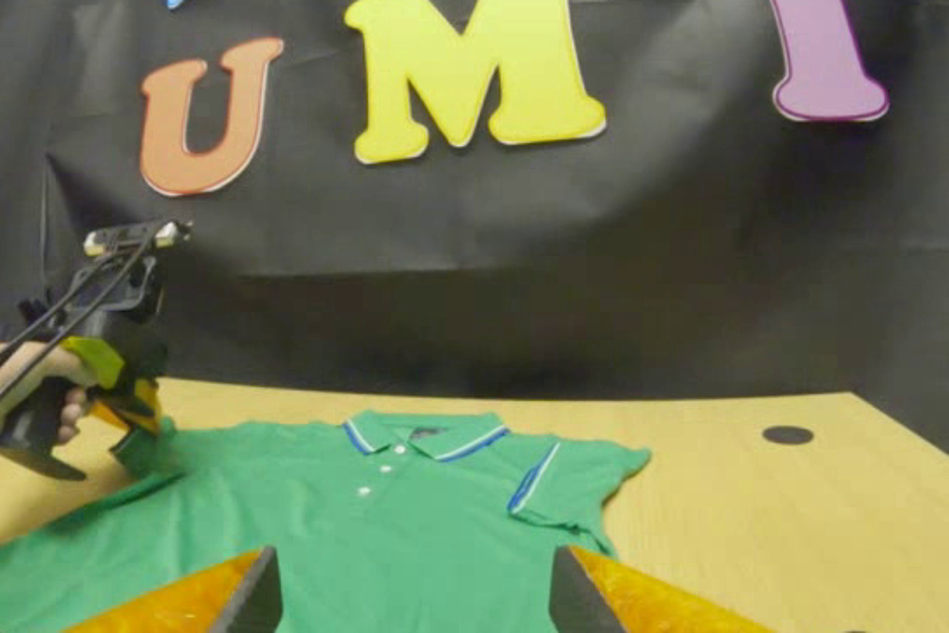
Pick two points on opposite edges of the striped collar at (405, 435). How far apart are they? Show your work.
Physical size ≈ 15.5 cm
Edges: (347, 434), (499, 438)
Apparent size = √((499 − 347)² + (438 − 434)²) = 152 px
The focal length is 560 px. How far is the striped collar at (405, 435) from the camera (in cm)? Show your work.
Depth = focal length × physical size ÷ apparent size = 560 × 15.5 ÷ 152 = 57.1 cm
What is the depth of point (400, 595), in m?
0.298
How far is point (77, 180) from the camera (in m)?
0.919
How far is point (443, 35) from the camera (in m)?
0.695
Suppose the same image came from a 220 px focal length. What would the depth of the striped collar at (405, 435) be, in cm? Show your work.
Depth = focal length × physical size ÷ apparent size = 220 × 15.5 ÷ 152 = 22.4 cm
